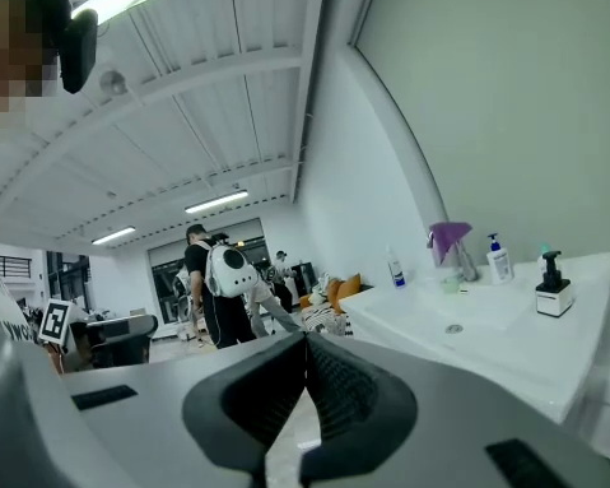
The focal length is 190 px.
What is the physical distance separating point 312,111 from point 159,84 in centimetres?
158.3

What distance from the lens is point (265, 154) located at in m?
2.898

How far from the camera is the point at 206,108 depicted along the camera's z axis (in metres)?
1.674

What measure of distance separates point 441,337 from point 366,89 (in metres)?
1.403

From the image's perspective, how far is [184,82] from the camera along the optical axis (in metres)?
1.122

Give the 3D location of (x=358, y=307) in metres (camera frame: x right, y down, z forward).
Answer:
(0.247, 0.297, 0.853)

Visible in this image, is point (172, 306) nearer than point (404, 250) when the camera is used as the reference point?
No

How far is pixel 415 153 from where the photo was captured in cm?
95.3

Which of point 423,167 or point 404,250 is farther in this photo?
point 404,250

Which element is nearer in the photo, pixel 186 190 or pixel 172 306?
pixel 186 190

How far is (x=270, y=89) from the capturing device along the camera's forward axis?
1696mm

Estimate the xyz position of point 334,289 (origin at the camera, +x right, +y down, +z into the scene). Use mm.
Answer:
(374, 590, 2417)

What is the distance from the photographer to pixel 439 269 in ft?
2.790

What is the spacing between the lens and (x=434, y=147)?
84.4 centimetres

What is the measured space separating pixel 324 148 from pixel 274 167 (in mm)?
1332

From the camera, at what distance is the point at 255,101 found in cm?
179.2

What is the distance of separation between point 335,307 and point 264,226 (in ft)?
9.215

